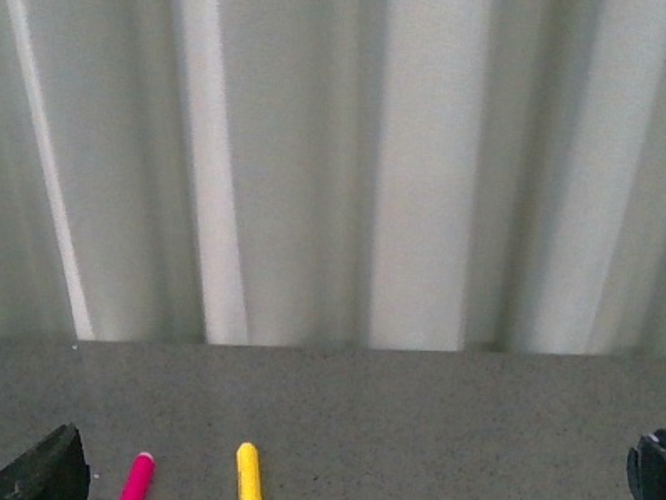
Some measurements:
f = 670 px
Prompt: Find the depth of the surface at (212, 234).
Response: 606 millimetres

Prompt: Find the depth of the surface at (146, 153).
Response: 612 millimetres

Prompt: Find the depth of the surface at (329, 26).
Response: 565 millimetres

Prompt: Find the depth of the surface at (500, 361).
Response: 636 millimetres

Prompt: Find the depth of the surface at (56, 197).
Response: 581 millimetres

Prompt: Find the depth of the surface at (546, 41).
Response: 575 millimetres

